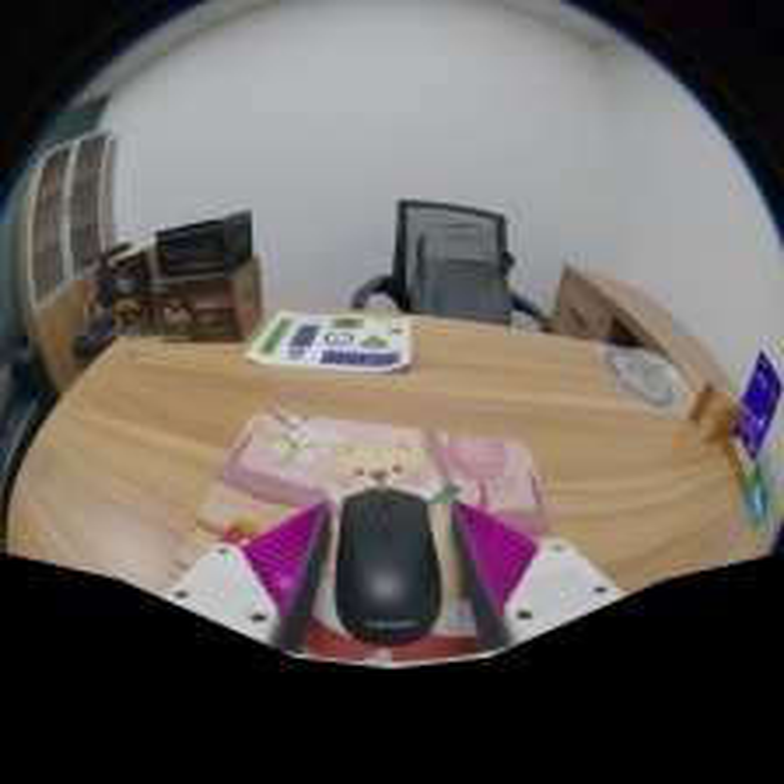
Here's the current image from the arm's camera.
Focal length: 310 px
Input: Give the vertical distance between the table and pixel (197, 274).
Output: It's 99 mm up.
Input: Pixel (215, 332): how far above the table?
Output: It's 17 mm up.
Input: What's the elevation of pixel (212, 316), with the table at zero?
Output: It's 39 mm up.
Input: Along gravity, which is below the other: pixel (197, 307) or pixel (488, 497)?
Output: It's pixel (488, 497).
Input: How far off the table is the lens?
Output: The camera is at 196 mm.
